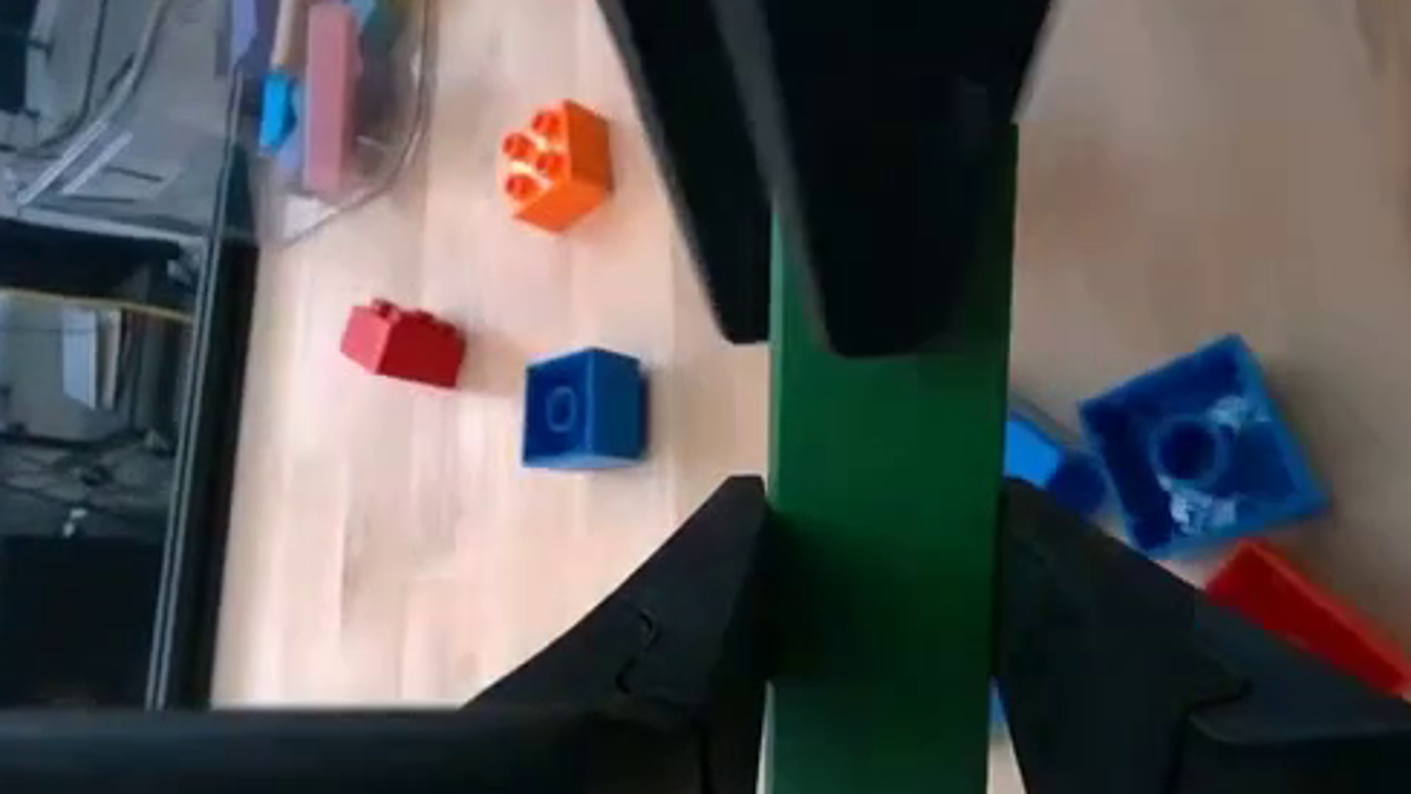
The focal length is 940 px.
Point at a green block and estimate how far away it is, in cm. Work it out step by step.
Pixel: (884, 477)
Endpoints: (772, 476), (1000, 484)
Span in the image = √((1000 − 772)² + (484 − 476)²) = 228 px
Actual span ≈ 2.3 cm
Depth = focal length × actual span / span in the image = 940 × 2.3 / 228 = 9.5 cm
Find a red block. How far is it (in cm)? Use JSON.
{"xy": [1256, 584], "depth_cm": 15.7}
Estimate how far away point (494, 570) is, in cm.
31.7
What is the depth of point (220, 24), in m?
0.519
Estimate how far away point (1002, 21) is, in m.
0.075
